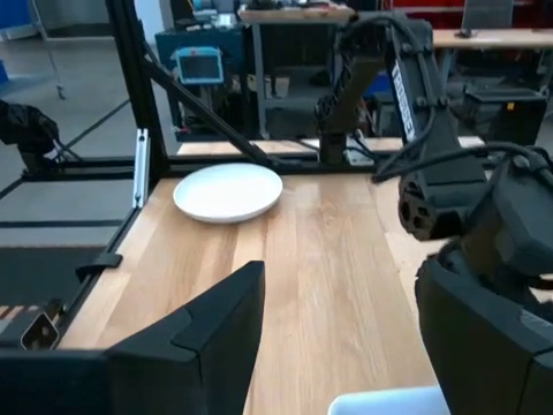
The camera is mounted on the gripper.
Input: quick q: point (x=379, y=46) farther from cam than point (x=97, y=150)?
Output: No
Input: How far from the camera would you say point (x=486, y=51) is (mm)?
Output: 3260
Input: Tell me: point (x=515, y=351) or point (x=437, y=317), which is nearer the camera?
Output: point (x=515, y=351)
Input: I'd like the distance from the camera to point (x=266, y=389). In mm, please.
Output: 377
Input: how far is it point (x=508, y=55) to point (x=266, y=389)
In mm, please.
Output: 3961
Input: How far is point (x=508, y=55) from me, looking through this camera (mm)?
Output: 3287
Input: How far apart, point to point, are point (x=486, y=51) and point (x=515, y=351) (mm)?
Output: 3990
